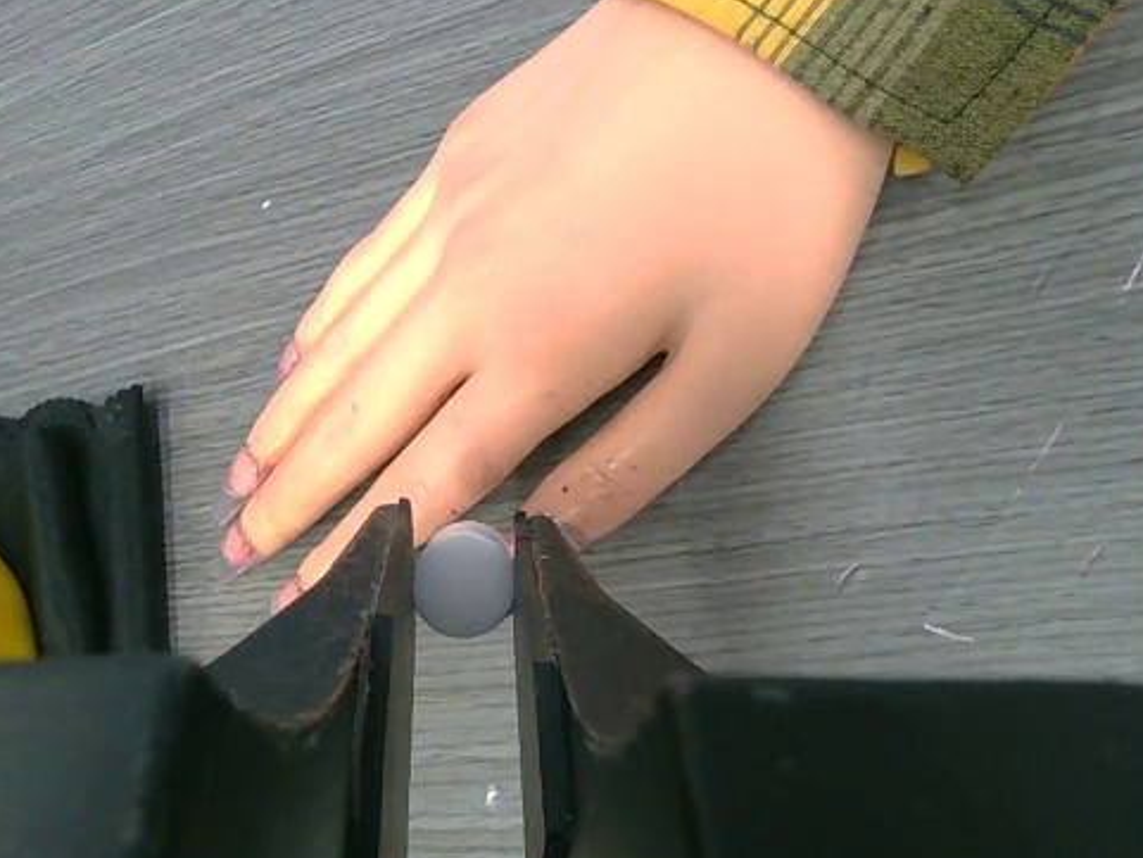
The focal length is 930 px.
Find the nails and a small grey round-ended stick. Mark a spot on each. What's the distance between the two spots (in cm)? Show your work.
Nails: at (241, 543), depth: about 21.3 cm
Small grey round-ended stick: at (464, 583), depth: about 12.7 cm
Gap across the image: about 5.3 cm
Depth gap = 21.3 - 12.7 = 8.6 cm
Distance = sqrt(gap across the image^2 + depth gap^2) = sqrt(5.3^2 + 8.6^2) = 10.1 cm
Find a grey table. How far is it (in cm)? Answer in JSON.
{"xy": [10, 72], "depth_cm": 28.3}
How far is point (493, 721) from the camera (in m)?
0.20
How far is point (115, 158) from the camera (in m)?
0.26
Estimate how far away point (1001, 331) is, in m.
0.17
